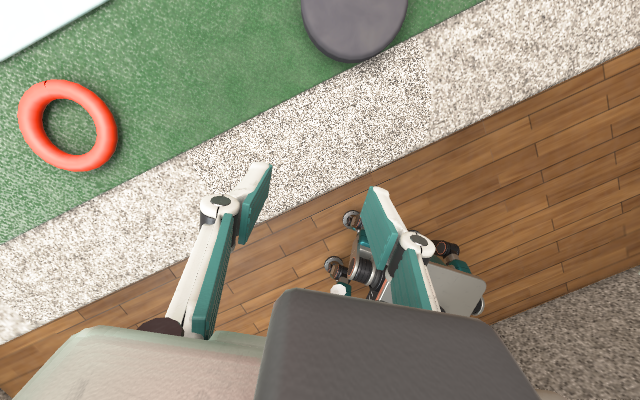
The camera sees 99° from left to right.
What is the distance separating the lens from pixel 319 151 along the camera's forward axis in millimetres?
468

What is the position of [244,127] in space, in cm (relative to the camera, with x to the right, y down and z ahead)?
(-12.4, -11.9, 45.1)

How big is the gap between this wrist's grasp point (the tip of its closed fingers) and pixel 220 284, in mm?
89

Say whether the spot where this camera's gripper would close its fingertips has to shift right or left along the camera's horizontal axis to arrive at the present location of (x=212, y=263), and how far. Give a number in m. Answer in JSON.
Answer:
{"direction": "left", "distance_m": 0.034}

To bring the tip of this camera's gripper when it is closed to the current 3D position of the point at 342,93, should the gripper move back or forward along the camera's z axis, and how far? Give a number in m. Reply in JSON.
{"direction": "forward", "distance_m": 0.271}

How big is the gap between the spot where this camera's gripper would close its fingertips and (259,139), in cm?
31.9

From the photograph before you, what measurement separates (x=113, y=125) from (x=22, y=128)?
4.87 inches

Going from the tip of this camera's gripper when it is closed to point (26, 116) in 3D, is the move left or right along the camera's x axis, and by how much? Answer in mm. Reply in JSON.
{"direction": "left", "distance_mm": 426}

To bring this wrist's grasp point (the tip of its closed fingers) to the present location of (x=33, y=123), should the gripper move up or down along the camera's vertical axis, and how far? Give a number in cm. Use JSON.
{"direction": "up", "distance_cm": 11.5}

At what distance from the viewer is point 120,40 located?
1.308ft

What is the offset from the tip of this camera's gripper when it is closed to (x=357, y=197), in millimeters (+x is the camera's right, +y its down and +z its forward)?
(181, -14, 1143)

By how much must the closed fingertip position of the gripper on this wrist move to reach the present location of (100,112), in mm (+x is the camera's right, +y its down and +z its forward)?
(-321, -130, 231)

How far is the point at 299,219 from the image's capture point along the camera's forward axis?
1.33 m

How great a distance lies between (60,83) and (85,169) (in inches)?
4.89

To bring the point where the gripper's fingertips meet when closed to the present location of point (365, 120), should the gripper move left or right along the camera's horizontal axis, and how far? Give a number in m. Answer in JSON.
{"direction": "right", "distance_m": 0.077}

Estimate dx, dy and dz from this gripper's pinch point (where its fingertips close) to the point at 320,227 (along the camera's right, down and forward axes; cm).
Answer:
(0.4, 13.4, 117.9)

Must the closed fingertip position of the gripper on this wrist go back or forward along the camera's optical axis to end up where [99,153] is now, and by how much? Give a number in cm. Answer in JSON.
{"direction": "forward", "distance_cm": 24.6}

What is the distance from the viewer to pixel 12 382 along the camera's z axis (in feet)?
5.02

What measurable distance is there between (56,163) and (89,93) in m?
0.12

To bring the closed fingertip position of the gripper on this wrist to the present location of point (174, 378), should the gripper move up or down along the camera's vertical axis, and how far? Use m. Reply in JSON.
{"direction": "down", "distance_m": 0.026}
